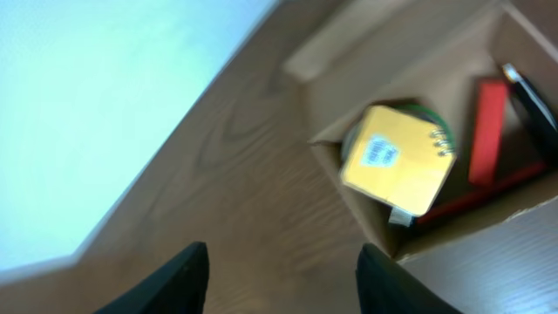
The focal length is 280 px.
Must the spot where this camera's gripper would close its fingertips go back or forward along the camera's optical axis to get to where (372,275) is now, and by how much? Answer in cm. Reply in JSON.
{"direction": "back", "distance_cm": 1.7}

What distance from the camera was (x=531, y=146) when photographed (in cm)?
28.2

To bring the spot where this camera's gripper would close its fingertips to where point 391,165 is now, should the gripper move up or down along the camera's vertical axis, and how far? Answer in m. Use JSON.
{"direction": "up", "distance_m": 0.027}

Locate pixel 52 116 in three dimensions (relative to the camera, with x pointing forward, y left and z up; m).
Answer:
(0.390, 0.318, 0.057)

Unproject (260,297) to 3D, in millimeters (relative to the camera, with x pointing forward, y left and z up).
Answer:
(444, 33, -221)

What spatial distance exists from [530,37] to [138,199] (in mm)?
666

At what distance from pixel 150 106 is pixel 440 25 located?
0.431 meters

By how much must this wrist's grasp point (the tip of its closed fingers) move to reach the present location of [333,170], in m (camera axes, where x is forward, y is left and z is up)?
(0.189, -0.054, 0.021)

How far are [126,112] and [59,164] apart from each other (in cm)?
14.5

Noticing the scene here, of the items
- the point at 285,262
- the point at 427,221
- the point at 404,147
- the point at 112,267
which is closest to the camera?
the point at 404,147

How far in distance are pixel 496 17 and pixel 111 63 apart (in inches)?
16.90

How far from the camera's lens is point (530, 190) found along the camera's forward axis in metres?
0.251

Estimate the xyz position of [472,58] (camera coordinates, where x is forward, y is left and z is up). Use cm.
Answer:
(30.1, -20.5, 10.7)

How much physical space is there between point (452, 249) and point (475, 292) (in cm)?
4.8

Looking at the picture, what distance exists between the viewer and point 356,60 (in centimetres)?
33.8

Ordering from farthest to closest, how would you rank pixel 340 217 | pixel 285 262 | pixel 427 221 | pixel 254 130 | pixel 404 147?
pixel 254 130 > pixel 285 262 > pixel 340 217 > pixel 427 221 > pixel 404 147

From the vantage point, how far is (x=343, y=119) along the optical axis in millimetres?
281

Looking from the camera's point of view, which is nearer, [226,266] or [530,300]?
[530,300]

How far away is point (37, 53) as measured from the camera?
31.6 cm

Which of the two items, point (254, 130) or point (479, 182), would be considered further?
point (254, 130)

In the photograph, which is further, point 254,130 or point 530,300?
point 254,130

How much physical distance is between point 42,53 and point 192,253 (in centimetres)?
37.1

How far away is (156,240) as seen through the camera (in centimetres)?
57.7

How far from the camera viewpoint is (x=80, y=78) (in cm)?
36.8

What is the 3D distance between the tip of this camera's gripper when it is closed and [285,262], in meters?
0.350

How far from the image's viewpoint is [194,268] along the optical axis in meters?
0.084

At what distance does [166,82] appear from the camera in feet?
1.490
